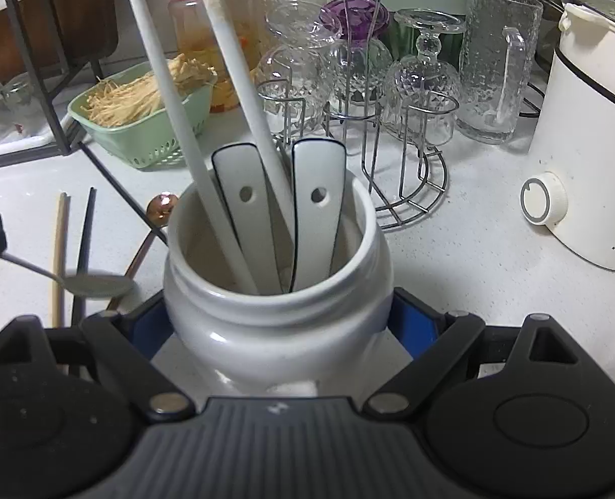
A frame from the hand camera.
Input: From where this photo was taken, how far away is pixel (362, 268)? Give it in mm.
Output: It's about 103 mm away.
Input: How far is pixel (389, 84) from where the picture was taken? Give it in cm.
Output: About 28.7 cm from the camera.
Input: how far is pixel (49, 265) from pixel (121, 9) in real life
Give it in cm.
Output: Best guess: 33.7 cm.
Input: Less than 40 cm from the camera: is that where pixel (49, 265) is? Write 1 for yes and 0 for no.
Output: 1
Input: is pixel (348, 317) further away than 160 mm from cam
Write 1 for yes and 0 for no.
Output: 0
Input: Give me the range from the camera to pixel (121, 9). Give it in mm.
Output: Around 358 mm.
